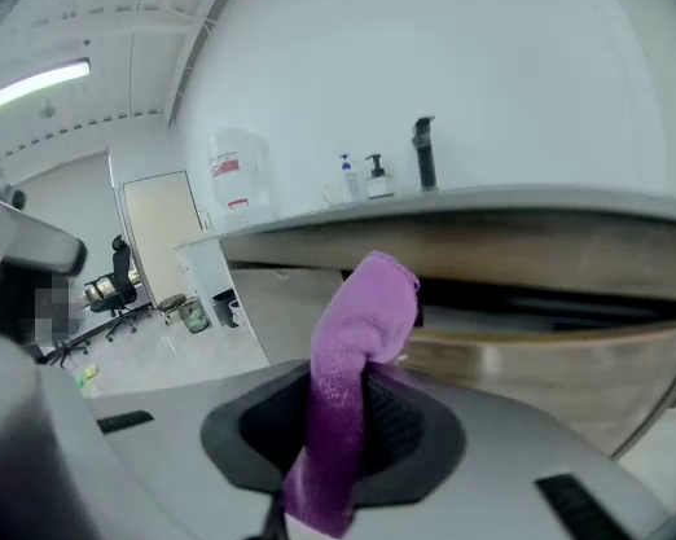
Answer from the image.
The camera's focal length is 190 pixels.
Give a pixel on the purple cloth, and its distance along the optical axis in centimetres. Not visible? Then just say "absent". (364,321), 7cm
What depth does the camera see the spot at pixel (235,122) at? 102cm.
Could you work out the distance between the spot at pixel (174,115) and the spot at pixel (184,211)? 160cm.
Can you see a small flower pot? No.
